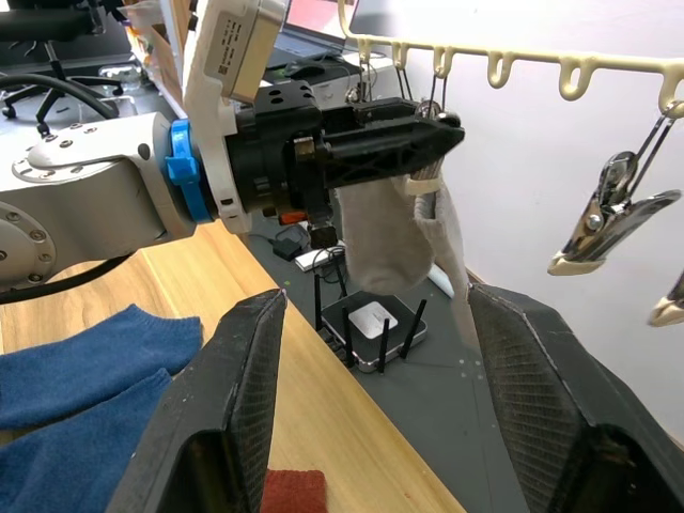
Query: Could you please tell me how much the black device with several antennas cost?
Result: I'm afraid the photo can't tell me what that device cost.
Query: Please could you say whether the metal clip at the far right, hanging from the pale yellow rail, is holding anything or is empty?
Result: It is empty.
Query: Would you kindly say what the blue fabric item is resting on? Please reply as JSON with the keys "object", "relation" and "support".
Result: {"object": "blue fabric item", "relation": "on", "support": "wooden table"}
Query: Please tell me the depth of the surface at x=299, y=483 as seen from the camera. Use inches. Round it. Reply in plain English.
Result: 11 in.
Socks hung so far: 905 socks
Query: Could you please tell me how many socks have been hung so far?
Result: So far, 905 socks have been hung.
Query: Check: the surface at x=184, y=321 nearer than 27 in to camera?
Result: Yes.
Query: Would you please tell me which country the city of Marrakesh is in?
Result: Marrakesh is in Morocco.
Query: From where the camera stands, is the surface at x=90, y=371 or the router at x=373, y=321 closer? Reply in plain English.
Result: That's the surface at x=90, y=371.
Query: Please determine how far apart the surface at x=90, y=371 and the router at x=373, y=321 are. Use inches. Round it. Reply in plain English.
Result: Straight line: 33 in.
